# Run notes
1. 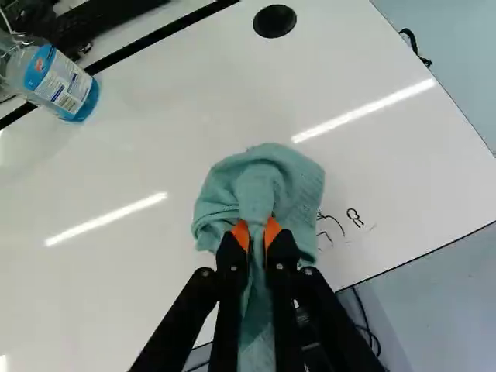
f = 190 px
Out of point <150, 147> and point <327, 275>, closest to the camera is point <327, 275>.
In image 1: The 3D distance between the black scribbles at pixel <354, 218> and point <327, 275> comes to 10 cm.
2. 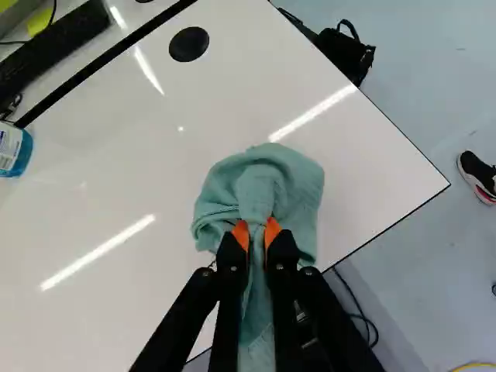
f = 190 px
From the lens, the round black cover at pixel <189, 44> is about 38 cm away.
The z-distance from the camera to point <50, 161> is 38 cm.
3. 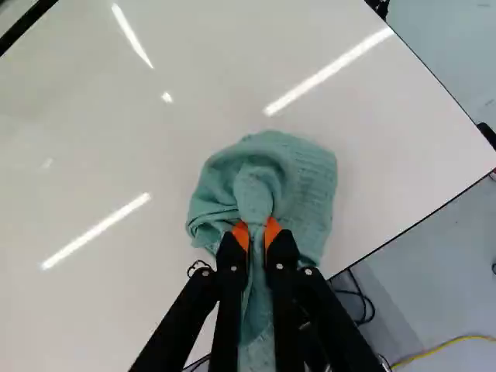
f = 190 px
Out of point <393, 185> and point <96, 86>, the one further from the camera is point <96, 86>.
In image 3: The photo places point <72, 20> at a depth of 28 cm.
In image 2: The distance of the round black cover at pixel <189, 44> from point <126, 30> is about 17 cm.
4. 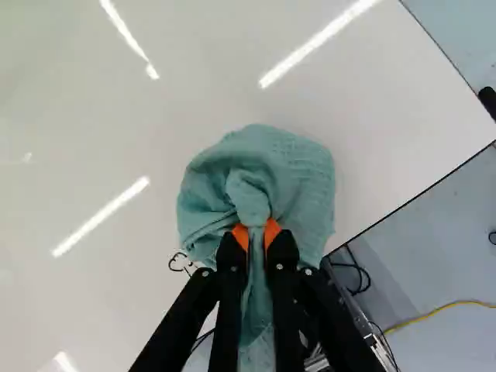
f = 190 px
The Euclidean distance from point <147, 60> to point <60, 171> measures 18 cm.
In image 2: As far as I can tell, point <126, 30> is 41 cm from the camera.
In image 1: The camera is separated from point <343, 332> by 9 cm.
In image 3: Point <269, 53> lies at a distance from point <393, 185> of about 22 cm.
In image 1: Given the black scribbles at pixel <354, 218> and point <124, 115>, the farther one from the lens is point <124, 115>.
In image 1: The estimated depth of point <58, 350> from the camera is 30 cm.
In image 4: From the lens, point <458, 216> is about 86 cm away.
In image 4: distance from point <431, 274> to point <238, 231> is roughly 123 cm
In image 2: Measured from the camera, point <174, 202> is 32 cm away.
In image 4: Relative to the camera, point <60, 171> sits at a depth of 24 cm.
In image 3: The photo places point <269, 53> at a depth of 24 cm.
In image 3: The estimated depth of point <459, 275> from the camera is 85 cm.
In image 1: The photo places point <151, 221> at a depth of 32 cm.
